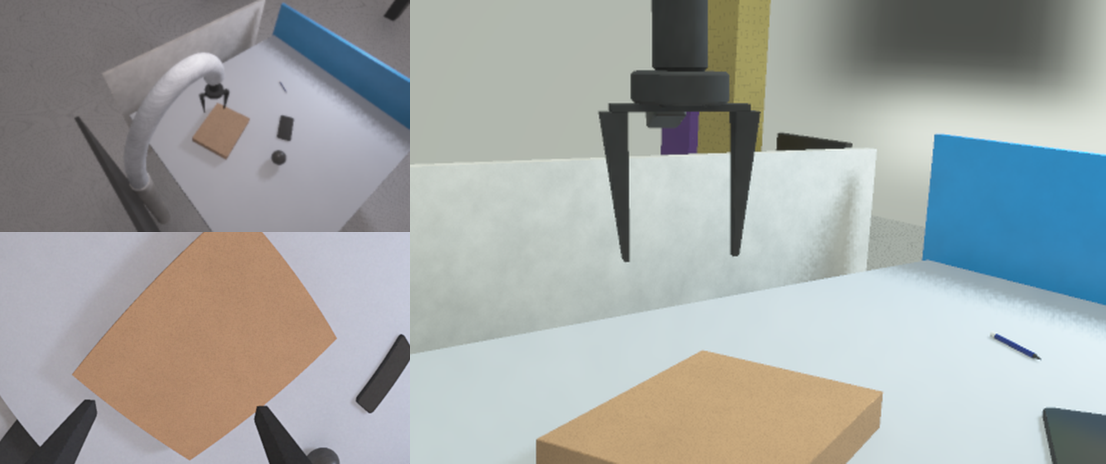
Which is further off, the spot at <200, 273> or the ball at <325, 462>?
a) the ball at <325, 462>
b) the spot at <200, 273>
a)

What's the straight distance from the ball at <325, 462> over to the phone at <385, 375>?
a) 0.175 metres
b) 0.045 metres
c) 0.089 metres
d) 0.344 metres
a)

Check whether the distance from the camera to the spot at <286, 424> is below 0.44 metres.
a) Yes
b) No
a)

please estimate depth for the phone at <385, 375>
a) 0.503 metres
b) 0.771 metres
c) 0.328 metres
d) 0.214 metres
c)

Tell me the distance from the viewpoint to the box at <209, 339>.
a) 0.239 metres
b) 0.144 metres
a)

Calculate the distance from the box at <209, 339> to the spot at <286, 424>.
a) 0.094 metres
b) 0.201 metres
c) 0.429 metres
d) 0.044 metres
b)

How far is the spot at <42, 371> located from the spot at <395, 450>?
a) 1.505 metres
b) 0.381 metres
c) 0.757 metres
c)

